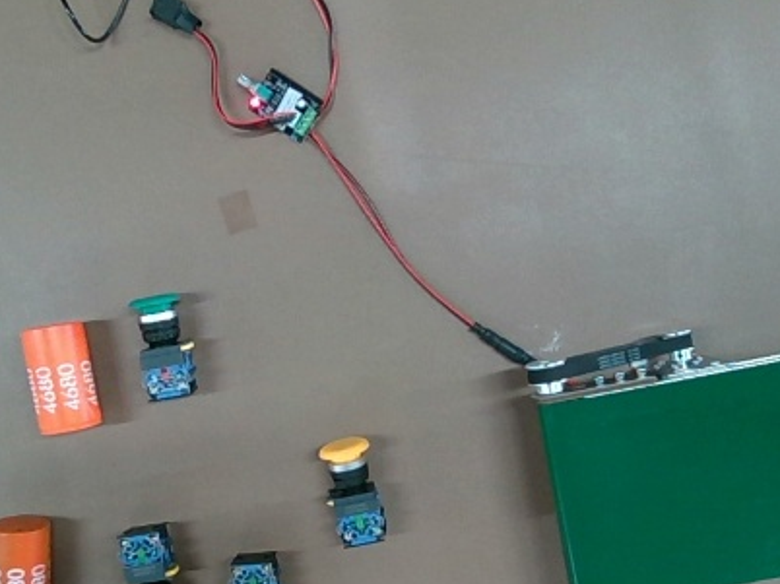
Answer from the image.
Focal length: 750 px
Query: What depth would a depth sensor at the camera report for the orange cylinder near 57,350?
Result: 556 millimeters
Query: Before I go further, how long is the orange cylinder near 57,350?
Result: 79 millimeters
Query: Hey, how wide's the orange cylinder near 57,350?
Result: 46 millimeters
